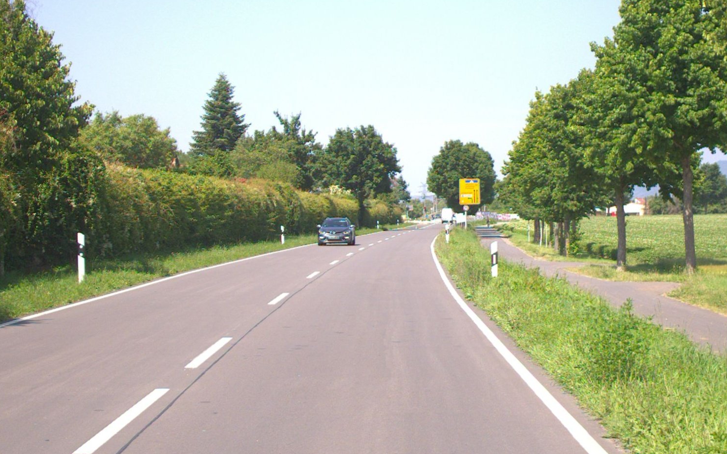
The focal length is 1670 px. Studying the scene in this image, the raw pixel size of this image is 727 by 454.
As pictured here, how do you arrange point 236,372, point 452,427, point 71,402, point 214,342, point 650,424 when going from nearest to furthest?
point 650,424
point 452,427
point 71,402
point 236,372
point 214,342

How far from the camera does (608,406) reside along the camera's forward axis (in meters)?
12.9

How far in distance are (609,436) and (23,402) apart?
490 cm

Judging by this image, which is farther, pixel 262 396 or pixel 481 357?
pixel 481 357

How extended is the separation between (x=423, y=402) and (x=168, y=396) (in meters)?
2.19

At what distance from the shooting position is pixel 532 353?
18.6 meters

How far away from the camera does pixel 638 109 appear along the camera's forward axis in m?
55.2

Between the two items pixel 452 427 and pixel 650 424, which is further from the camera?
pixel 452 427

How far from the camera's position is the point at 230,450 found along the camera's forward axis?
10.9m

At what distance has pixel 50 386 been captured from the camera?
589 inches

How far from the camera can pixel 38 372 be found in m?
16.2

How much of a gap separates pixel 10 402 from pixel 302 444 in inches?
135

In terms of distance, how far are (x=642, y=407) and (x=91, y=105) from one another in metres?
28.4

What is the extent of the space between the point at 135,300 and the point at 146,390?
14.5 m

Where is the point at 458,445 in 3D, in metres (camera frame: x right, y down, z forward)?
(0.64, 1.47, 11.29)

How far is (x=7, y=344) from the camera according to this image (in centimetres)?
1965

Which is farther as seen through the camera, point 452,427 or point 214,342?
point 214,342

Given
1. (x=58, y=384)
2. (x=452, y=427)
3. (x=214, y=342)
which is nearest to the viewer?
(x=452, y=427)

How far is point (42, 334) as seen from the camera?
21.2 meters

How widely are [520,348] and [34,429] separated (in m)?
8.40

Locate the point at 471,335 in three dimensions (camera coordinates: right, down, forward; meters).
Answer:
(1.36, 1.36, 21.09)

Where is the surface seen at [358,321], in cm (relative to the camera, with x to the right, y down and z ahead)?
(-7, 135, 2405)

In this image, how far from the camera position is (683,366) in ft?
45.7
